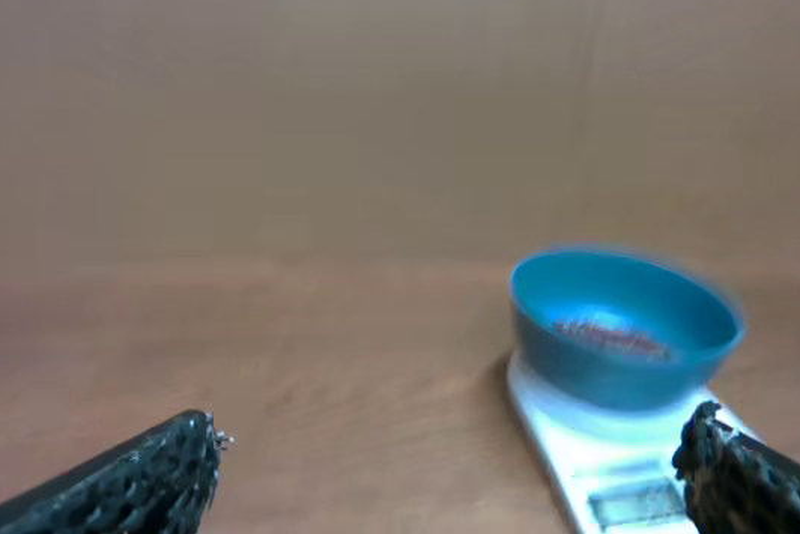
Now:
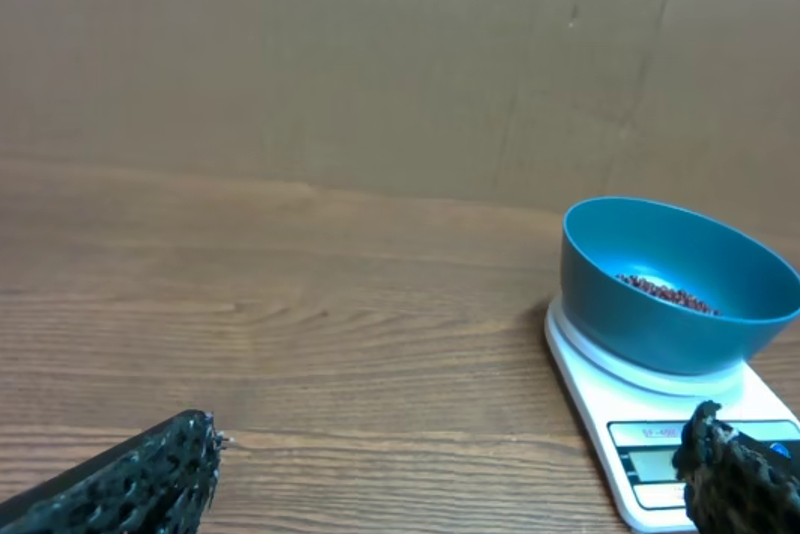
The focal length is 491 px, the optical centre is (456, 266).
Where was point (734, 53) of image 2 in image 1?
[653, 101]
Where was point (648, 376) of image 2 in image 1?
[608, 422]
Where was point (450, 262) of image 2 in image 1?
[411, 327]
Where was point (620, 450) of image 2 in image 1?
[586, 497]
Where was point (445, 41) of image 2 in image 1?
[385, 117]
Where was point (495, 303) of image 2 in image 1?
[457, 363]
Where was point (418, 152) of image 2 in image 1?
[372, 222]
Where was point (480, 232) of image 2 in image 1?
[439, 293]
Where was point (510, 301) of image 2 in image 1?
[472, 360]
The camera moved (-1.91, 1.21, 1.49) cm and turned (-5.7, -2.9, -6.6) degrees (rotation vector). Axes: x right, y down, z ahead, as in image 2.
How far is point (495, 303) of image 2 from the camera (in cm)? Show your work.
In image 1: (457, 363)
Lens distortion: small
With the camera's turn undone = (457, 363) rotated by (5.7, 2.9, 6.6) degrees = (473, 314)
Disparity in x = 473 − 495 = -22 px
Pixels from centre = 473 − 456 = 17 px
Depth = (focal length × move right − pixels from centre × move ahead) / disparity = (491 × (-1.91) − 17 × 1.49) / (-22) = (-937.81 − 25.33) / (-22) = -963.14 / (-22) = 43.8 cm
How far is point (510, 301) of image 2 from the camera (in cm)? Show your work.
In image 1: (472, 360)
Lens distortion: small
With the camera's turn undone = (472, 360) rotated by (5.7, 2.9, 6.6) degrees = (488, 313)
Disparity in x = 488 − 510 = -22 px
Pixels from centre = 488 − 456 = 32 px
Depth = (focal length × move right − pixels from centre × move ahead) / disparity = (491 × (-1.91) − 32 × 1.49) / (-22) = (-937.81 − 47.68) / (-22) = -985.49 / (-22) = 44.8 cm
